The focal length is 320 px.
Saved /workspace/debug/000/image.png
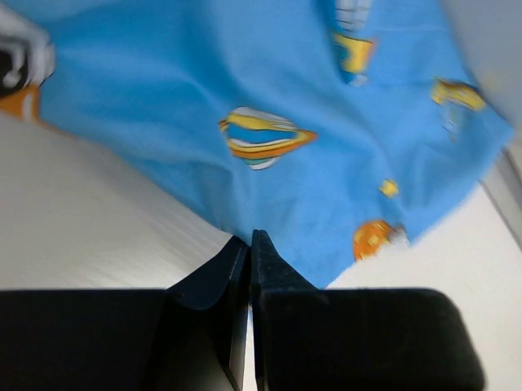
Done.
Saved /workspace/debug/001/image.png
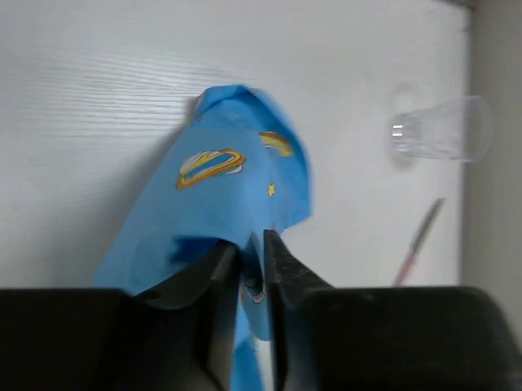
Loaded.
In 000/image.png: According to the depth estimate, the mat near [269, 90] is 17.1cm from the camera.
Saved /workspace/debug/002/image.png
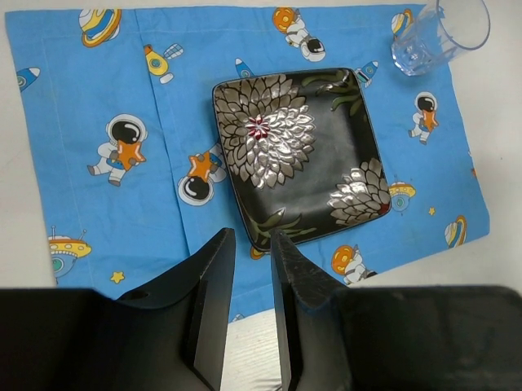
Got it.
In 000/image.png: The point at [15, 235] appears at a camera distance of 14.3cm.
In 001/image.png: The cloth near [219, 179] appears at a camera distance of 17.0cm.
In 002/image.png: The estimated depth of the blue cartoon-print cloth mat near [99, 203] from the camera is 32.0cm.
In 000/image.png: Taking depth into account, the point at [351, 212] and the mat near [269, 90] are 9.6cm apart.
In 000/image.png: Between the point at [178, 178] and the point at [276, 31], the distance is 9.3cm.
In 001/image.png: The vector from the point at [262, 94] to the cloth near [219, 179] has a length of 16.2cm.
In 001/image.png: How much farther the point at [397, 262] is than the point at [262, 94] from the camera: 17.5cm.
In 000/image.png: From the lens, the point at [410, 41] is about 20.4cm away.
